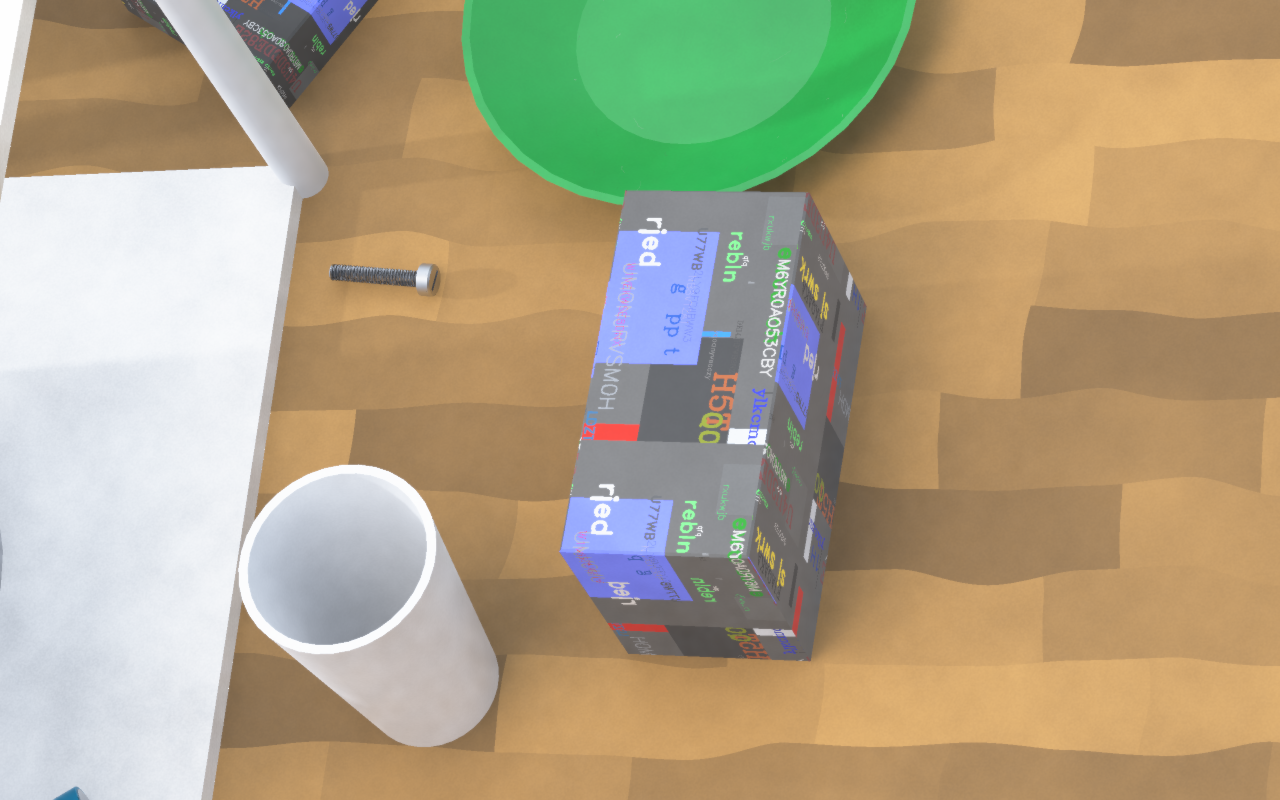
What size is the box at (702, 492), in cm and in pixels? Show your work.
Real size ≈ 15.4 cm
Endpoints: (677, 655), (750, 192)
Apparent size = √((750 − 677)² + (655 − 192)²) = 469 px
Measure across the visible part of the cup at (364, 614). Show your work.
Real size ≈ 6.1 cm
Endpoints: (286, 650), (456, 572)
Apparent size = √((456 − 286)² + (650 − 572)²) = 187 px
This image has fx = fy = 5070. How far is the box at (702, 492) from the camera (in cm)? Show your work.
Distance = focal length × real size ÷ apparent size = 5070 × 15.4 ÷ 469 = 166.5 cm
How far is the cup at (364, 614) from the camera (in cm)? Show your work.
Distance = focal length × real size ÷ apparent size = 5070 × 6.1 ÷ 187 = 165.4 cm
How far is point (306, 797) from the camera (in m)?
1.683
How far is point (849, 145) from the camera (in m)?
1.739
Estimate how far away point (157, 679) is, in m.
1.708
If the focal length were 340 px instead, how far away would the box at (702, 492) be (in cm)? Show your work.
Distance = focal length × real size ÷ apparent size = 340 × 15.4 ÷ 469 = 11.2 cm
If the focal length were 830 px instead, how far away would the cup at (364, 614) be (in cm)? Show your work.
Distance = focal length × real size ÷ apparent size = 830 × 6.1 ÷ 187 = 27.1 cm
